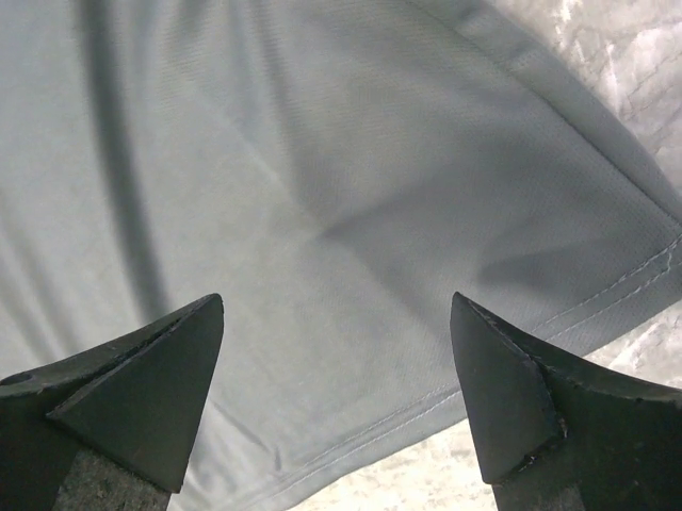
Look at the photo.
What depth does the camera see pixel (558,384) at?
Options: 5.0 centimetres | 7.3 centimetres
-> 7.3 centimetres
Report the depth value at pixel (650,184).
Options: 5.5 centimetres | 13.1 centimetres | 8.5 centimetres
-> 13.1 centimetres
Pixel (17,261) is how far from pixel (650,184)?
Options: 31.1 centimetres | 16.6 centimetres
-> 31.1 centimetres
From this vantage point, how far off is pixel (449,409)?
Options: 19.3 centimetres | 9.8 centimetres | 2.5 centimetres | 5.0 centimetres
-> 19.3 centimetres
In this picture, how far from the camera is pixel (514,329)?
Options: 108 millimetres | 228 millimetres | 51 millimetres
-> 108 millimetres
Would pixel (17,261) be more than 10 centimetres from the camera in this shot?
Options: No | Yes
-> Yes
